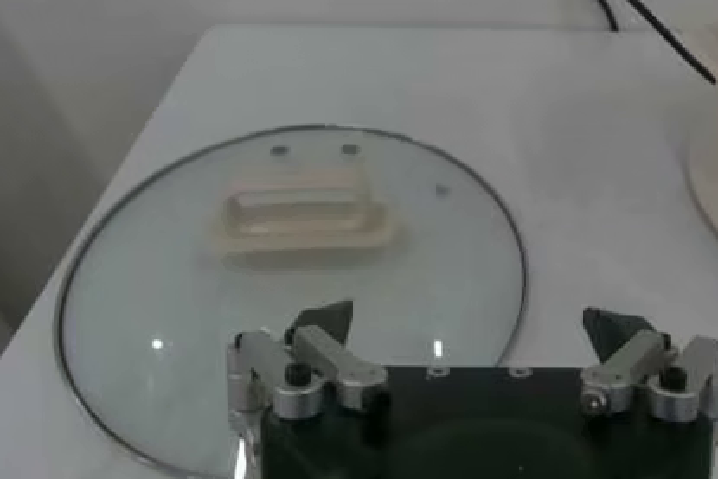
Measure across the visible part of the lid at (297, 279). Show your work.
True span ~ 28.2 cm
Endpoints: (70, 386), (492, 189)
Apparent span = sqrt((492 - 70)**2 + (386 - 189)**2) = 466 px
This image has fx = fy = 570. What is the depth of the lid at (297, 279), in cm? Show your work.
Distance = focal length * true span / apparent span = 570 * 28.2 / 466 = 34.5 cm
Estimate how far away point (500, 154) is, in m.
0.47
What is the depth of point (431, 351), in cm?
31.8
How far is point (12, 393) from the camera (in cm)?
29.1
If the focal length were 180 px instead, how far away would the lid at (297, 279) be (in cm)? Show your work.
Distance = focal length * true span / apparent span = 180 * 28.2 / 466 = 10.9 cm
